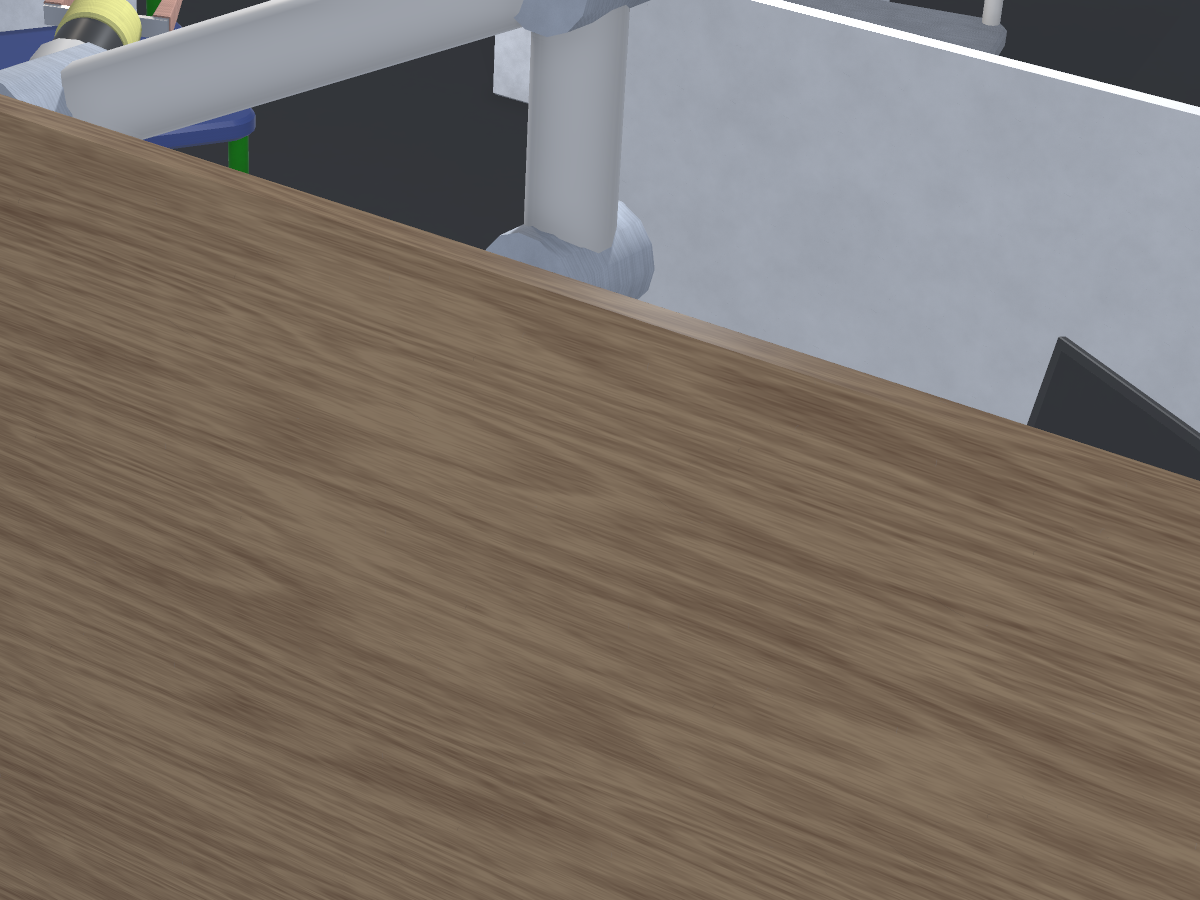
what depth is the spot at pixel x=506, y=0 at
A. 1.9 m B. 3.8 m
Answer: A. 1.9 m
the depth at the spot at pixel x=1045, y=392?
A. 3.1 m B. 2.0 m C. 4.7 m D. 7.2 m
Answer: B. 2.0 m
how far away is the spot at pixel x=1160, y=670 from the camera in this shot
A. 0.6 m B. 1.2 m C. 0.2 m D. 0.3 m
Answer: B. 1.2 m
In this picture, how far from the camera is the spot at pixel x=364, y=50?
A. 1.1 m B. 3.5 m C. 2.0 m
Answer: C. 2.0 m
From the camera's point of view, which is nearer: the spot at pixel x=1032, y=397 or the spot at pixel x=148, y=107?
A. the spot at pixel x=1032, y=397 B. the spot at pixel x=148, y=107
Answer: B. the spot at pixel x=148, y=107
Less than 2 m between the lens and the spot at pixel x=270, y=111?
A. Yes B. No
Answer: B. No
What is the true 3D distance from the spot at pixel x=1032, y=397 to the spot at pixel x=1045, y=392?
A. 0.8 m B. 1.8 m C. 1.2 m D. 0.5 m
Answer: D. 0.5 m
